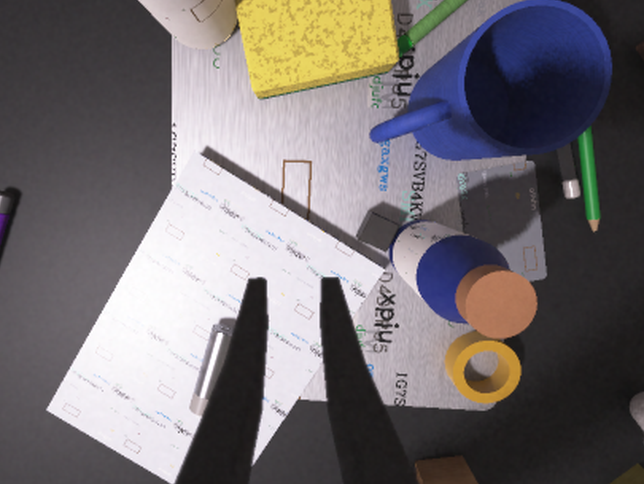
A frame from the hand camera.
- What's the as-the-crow-flies distance from the block at (377,231) to the mug at (511,86) (inches)? No need to be exact. Number only.
= 5
- Find the distance between the card at (506,214) and the camera. (in inches) No need to be exact. Number only.
= 13
- Guess how far the mug at (511,86) is from the lens. (in inches) No need to be exact. Number only.
= 12
- Quick one: depth of the battery at (210,366) (inches)? No need to be exact. Number only.
= 12
- So how far away from us is the bottle at (463,279) in this picture (inches)? No need to be exact. Number only.
= 8
